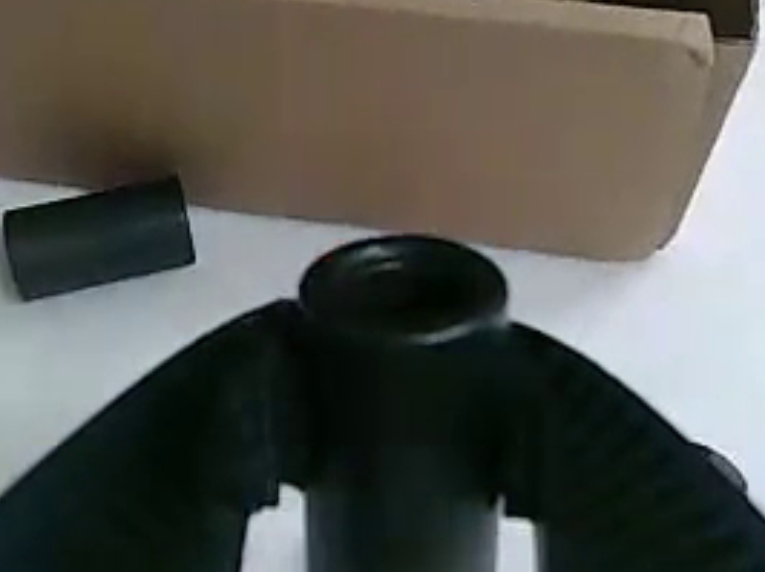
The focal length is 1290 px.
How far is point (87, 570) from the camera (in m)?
0.096
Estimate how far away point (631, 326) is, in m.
0.251
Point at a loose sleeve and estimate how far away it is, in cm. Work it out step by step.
Pixel: (96, 240)
Edge pixels: (7, 258), (187, 221)
Span in pixels = √((187 − 7)² + (258 − 221)²) = 184 px
Real span ≈ 3.3 cm
Distance from the camera = focal length × real span / span in pixels = 1290 × 3.3 / 184 = 23.1 cm
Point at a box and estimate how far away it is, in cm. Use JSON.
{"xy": [228, 96], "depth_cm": 23.6}
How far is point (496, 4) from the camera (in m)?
0.214
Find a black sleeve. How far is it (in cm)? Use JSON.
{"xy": [404, 461], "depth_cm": 12.3}
